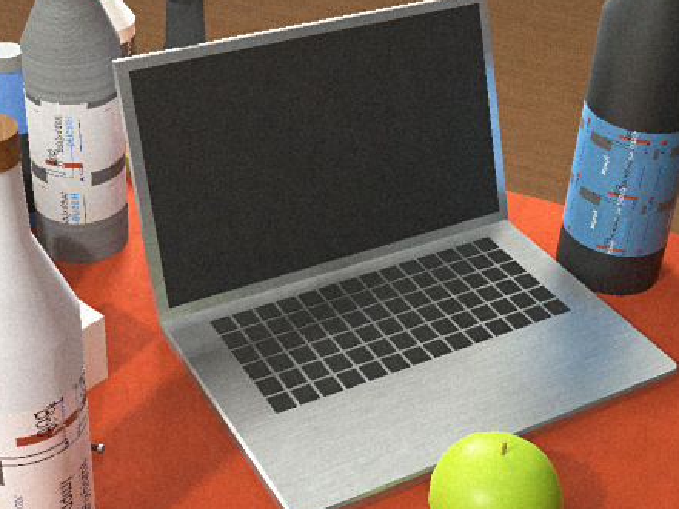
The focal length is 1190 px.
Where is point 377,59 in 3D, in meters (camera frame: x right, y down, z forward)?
(0.031, -0.158, 0.954)

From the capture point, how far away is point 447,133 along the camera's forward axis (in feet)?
3.287

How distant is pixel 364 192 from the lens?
97.4 cm

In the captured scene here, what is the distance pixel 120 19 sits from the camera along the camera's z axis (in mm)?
1120

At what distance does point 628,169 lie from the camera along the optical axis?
0.921m

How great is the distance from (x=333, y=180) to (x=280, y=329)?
0.132 m

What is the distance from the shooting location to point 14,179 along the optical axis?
0.577m

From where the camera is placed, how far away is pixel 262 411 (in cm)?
83.8

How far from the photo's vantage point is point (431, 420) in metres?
0.841

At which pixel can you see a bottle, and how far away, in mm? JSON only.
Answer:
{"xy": [73, 99], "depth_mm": 894}

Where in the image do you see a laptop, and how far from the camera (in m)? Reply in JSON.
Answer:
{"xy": [357, 254], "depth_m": 0.984}

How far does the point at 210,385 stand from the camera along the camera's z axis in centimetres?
85.6

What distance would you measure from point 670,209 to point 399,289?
227 mm

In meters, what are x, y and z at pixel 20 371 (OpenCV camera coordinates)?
(-0.163, 0.060, 0.611)

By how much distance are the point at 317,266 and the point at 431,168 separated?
13.1 centimetres
